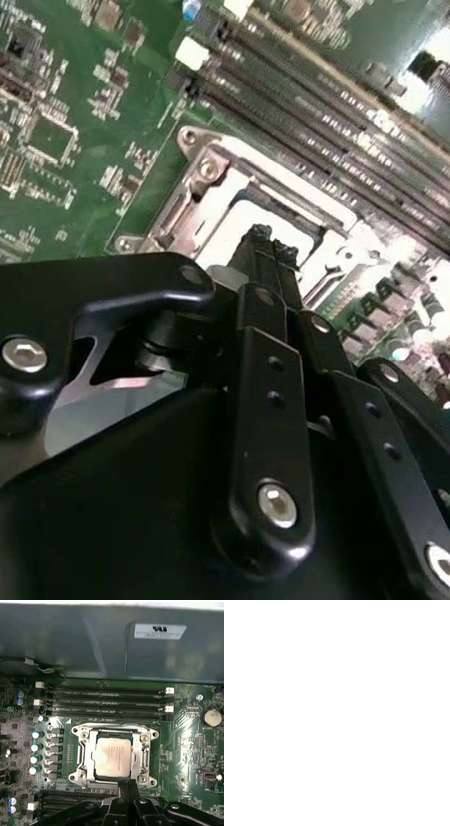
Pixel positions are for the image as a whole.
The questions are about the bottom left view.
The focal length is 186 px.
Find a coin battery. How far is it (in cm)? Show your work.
Position in the image: (211, 717)
Opposite edges: (204, 710), (219, 724)
Apparent span = sqrt((219 - 204)^2 + (724 - 710)^2) = 21 px
Real span: about 2.3 cm
Distance from the camera = focal length * real span / apparent span = 186 * 2.3 / 21 = 20.4 cm
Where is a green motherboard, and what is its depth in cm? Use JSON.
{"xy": [192, 747], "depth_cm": 21.7}
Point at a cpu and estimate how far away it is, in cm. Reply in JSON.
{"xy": [113, 756], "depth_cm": 21.0}
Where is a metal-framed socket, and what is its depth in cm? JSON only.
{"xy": [79, 756], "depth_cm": 21.3}
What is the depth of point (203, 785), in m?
0.214
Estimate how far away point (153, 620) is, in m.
0.101
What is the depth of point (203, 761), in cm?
21.5
